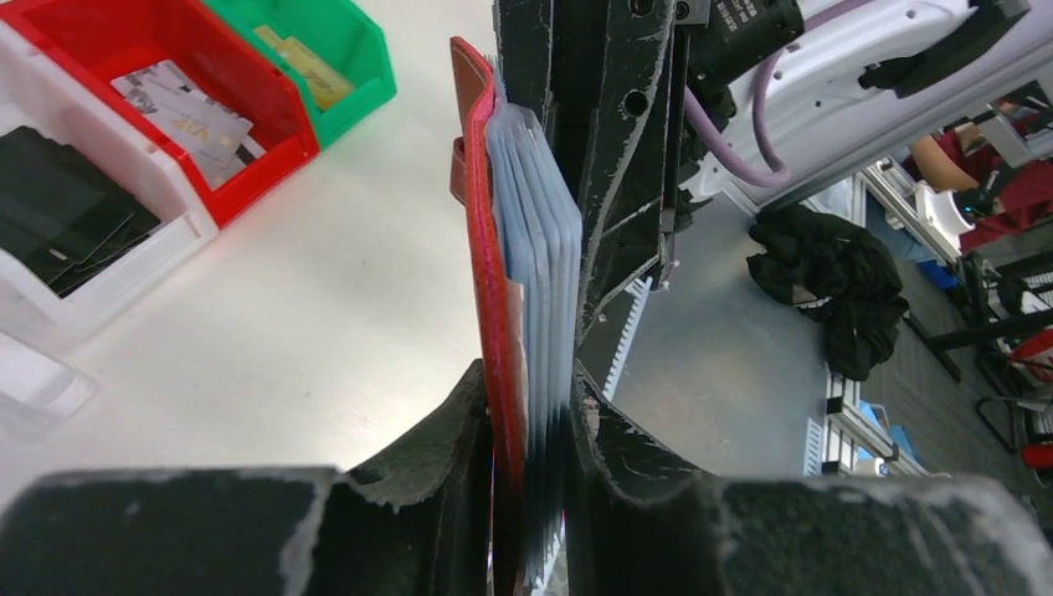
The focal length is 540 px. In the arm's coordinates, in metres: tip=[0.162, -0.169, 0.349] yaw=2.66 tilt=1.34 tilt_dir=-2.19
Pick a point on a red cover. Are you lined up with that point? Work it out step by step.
Red cover: pixel (484, 239)
Going straight down, the gripper lands at: (310, 478)
Gap right in the picture ≈ -0.038 m (as if seen from straight overhead; perspective puts the point's pixel right of the landing spot)
Gap up in the picture ≈ 0.004 m
Picture right, in the arm's axes = (cos(yaw), sin(yaw)) = (cos(2.66), sin(2.66)) = (-0.886, 0.463)
Picture up, in the arm's axes = (-sin(yaw), cos(yaw)) = (-0.463, -0.886)
Move = gap right * picture right + gap up * picture up = -0.038 * (-0.886, 0.463) + 0.004 * (-0.463, -0.886) = (0.032, -0.021) m
Goal = tip + move = (0.162, -0.169) + (0.032, -0.021) = (0.194, -0.190) m
Length of the move = sqrt(0.032^2 + (-0.021)^2) = 0.038 m
Lined up (within 0.02 m)? 0.038 >= 0.02, so no
